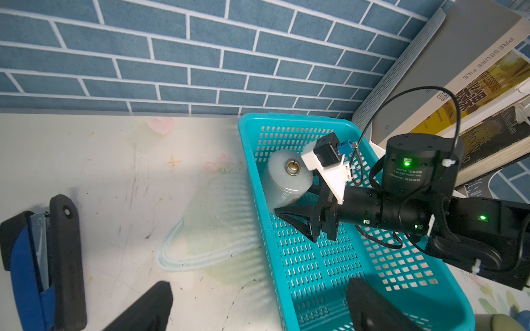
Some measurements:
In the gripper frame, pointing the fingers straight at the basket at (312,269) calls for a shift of 9.0 centimetres right and 18.4 centimetres down.
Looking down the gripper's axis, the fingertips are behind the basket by 15.2 centimetres.
